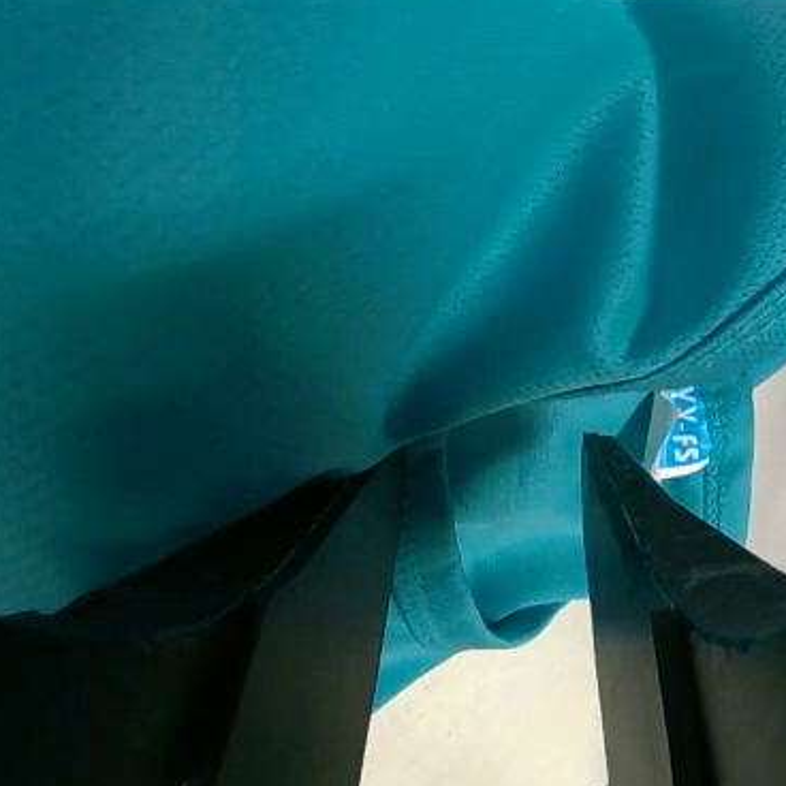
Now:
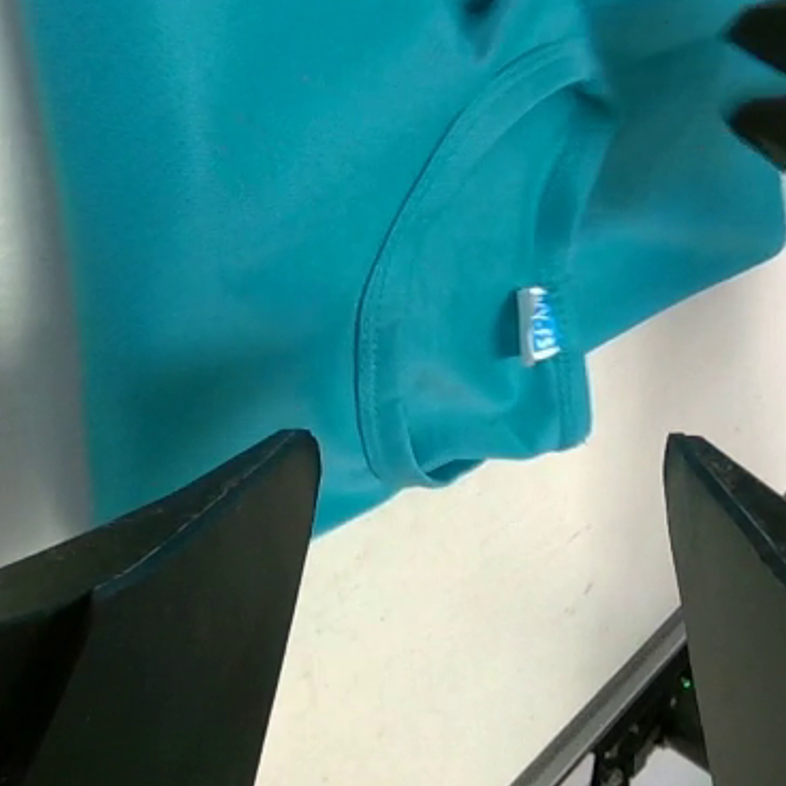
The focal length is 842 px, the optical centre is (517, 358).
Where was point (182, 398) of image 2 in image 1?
hidden
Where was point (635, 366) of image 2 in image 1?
[778, 394]
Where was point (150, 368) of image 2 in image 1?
hidden
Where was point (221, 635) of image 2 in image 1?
on the gripper
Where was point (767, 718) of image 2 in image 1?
on the gripper
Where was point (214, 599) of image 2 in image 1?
on the gripper
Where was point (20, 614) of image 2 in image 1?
on the gripper
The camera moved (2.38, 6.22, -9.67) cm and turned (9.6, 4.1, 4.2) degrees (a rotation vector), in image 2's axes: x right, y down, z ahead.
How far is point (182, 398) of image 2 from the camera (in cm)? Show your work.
Same point in image 1: hidden, so can't triangulate
Estimated depth ≈ 20.0 cm
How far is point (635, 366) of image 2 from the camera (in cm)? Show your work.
Same point in image 1: (778, 394)
Lens distortion: small
With the camera's turn undone = (778, 394) rotated by (-9.6, -4.1, -4.2) degrees = (725, 518)
Shift in y = 518 - 366 = 152 px
Pixels from centre = 518 - 358 = 160 px
Depth = (focal length · move down - pixels from centre · move ahead) / shift = (842 · 6.22 - 160 · (-9.67)) / 152 = (5237.24 - (-1547.2)) / 152 = 6784.44 / 152 = 44.6 cm
